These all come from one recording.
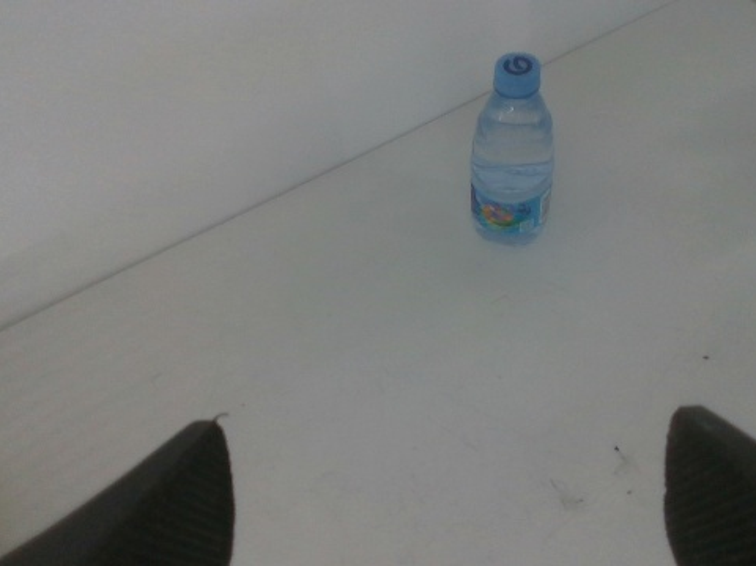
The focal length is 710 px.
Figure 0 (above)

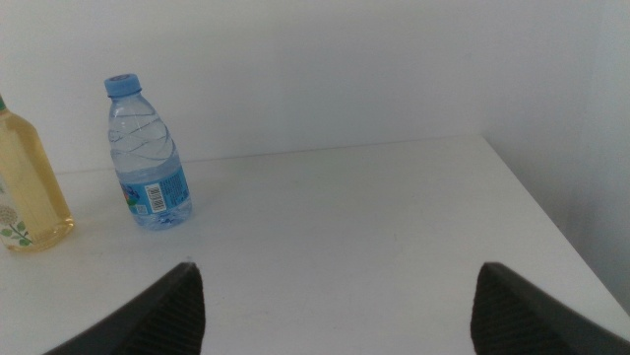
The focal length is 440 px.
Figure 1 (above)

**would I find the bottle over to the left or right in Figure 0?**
Right

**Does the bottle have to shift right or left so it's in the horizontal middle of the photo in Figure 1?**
Right

